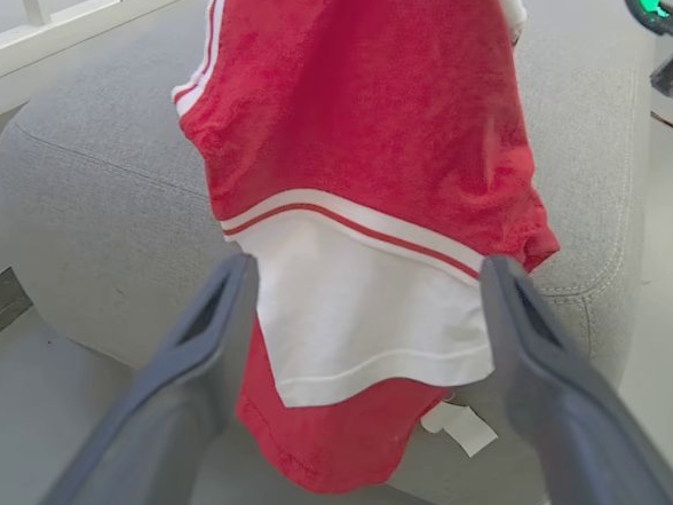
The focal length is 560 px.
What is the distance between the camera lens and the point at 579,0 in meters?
0.674

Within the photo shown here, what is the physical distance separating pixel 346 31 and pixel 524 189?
99 mm

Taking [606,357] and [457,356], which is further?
[606,357]

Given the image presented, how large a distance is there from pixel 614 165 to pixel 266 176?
31.5 cm

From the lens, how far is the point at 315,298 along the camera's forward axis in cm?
27.0

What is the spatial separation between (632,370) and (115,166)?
0.642 meters

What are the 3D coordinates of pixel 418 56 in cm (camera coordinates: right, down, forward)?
(3.2, -7.7, 21.7)

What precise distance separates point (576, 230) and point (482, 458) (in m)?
0.170

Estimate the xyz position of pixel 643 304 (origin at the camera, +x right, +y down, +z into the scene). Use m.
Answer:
(0.437, 0.073, 0.786)

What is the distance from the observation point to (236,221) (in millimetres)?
256

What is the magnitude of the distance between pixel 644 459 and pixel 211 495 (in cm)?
55.7

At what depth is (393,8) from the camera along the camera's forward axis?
8.39 inches

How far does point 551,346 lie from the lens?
0.269ft

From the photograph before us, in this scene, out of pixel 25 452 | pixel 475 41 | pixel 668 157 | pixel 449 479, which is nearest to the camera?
pixel 475 41

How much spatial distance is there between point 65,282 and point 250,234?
0.293m

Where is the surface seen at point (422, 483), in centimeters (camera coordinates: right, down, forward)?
(6.7, 17.9, 43.5)

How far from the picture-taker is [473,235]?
0.794 feet

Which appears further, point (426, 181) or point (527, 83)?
point (527, 83)

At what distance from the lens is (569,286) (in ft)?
1.134

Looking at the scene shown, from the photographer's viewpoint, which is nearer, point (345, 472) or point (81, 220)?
point (345, 472)

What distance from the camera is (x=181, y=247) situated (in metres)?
0.405

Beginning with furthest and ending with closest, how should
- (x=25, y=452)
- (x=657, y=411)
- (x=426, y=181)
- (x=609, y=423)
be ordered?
(x=657, y=411) > (x=25, y=452) > (x=426, y=181) > (x=609, y=423)

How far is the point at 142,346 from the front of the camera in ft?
1.604
